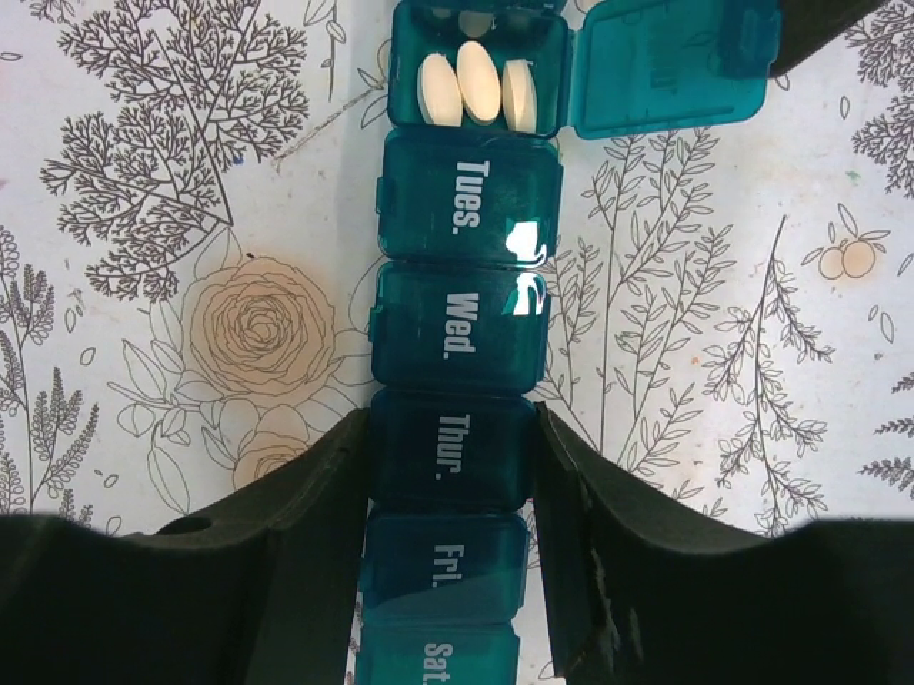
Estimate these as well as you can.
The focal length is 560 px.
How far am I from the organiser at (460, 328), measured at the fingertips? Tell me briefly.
The fingertips are 1.2 inches from the organiser at (460, 328).
